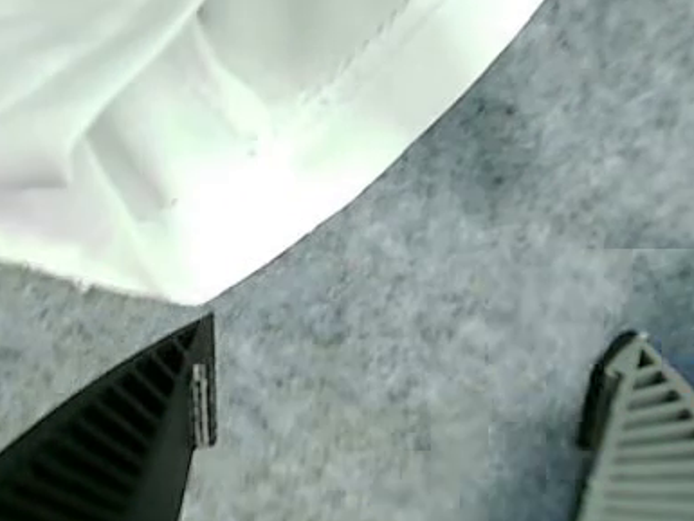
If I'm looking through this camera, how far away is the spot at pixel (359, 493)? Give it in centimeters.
The distance between the lens and the spot at pixel (359, 493) is 15 centimeters.
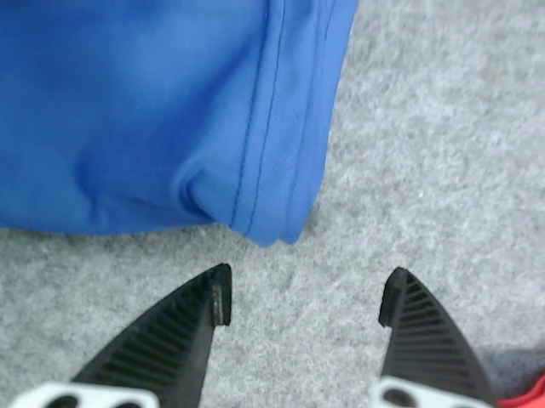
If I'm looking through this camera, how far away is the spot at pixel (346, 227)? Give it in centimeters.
The distance between the lens and the spot at pixel (346, 227) is 16 centimeters.
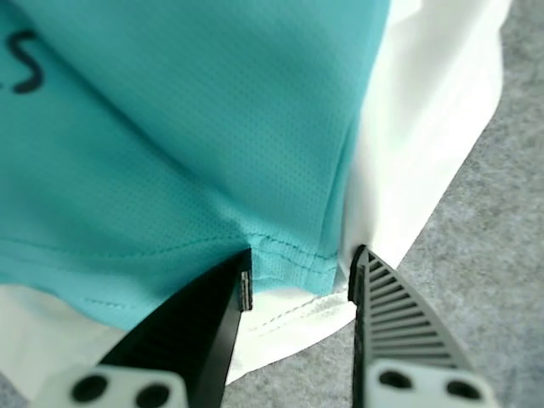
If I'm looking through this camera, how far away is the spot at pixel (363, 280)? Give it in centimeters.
The distance between the lens and the spot at pixel (363, 280) is 11 centimeters.
